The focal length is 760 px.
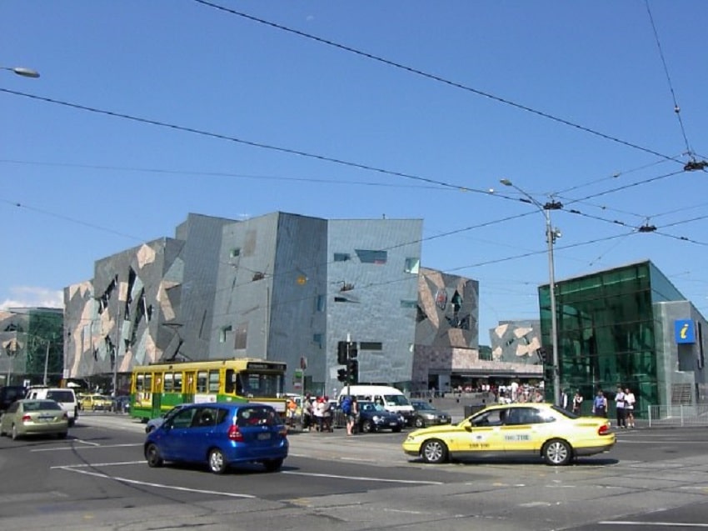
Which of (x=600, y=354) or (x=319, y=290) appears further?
(x=319, y=290)

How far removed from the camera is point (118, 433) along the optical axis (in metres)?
31.9

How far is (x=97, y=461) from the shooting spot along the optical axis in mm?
19703

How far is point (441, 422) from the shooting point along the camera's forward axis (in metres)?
36.8

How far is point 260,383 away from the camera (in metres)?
31.0

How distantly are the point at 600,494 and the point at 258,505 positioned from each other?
5.58 m

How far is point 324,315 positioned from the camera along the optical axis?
72.1 m

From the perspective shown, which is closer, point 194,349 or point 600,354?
point 600,354

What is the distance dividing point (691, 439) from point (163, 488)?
19.1 m

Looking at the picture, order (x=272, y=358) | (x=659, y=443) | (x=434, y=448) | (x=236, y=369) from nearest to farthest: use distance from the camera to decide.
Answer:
(x=434, y=448)
(x=659, y=443)
(x=236, y=369)
(x=272, y=358)

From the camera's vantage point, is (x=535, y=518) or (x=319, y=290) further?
(x=319, y=290)

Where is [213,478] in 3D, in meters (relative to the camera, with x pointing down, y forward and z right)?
(4.37, 15.64, -2.89)

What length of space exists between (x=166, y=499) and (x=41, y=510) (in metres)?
1.93

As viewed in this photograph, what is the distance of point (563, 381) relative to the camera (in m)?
47.5

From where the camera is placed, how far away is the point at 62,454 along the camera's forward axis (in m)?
21.7

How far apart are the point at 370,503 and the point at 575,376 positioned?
3764cm

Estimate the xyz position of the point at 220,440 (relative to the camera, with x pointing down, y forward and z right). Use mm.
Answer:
(3713, 16141, -2838)

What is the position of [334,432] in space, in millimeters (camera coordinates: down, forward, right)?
(7641, 34875, -898)

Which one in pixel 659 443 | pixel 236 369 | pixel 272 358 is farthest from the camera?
pixel 272 358

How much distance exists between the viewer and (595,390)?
1764 inches

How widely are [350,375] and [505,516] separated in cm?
2088

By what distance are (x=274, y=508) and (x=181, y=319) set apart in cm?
6839

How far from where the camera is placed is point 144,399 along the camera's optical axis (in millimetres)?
37625
